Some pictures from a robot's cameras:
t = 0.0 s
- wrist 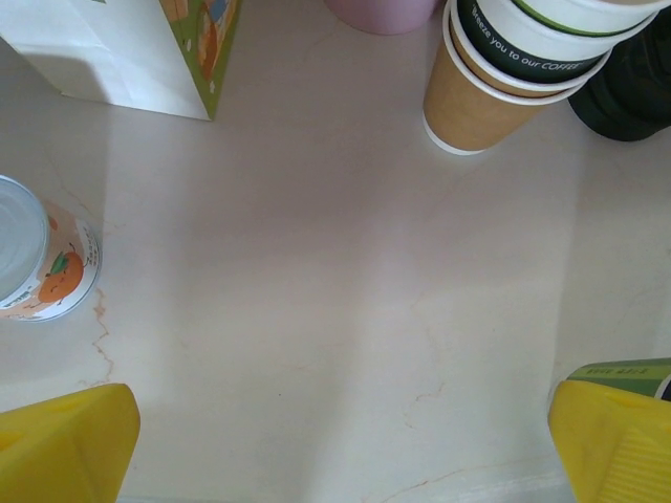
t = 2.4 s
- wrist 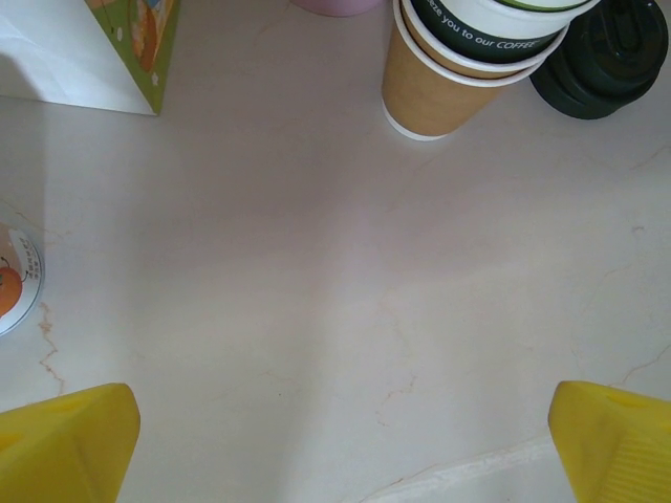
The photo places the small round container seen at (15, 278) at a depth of 222 mm.
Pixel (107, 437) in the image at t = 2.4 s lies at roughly 84 mm from the camera.
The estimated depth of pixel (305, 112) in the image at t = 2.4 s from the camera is 289 mm.
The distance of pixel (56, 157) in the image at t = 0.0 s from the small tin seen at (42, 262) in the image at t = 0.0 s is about 108 mm.
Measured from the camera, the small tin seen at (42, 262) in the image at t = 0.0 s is 210 mm away.
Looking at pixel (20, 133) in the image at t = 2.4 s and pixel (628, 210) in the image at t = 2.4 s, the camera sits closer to pixel (20, 133) in the image at t = 2.4 s.
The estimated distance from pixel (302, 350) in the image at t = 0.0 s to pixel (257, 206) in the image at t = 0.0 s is 102 mm.
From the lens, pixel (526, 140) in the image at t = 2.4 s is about 306 mm away.
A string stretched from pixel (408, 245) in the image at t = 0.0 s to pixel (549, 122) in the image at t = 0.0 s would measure 154 mm.
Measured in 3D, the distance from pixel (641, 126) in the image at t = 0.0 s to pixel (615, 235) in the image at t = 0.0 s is 80 mm.
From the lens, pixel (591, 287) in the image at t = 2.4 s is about 290 mm away.
